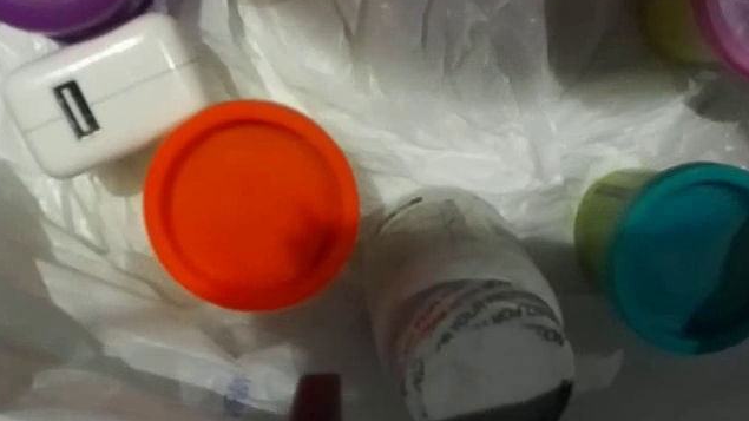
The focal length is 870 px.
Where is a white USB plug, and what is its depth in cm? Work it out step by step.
Location: (110, 97)
Edge pixels: (21, 133), (191, 60)
Span in the image = sqrt((191 - 21)^2 + (133 - 60)^2) = 185 px
Physical span ≈ 4.3 cm
Depth = focal length * physical span / span in the image = 870 * 4.3 / 185 = 20.2 cm
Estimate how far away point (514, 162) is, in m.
0.265
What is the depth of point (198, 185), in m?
0.208
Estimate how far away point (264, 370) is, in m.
0.222
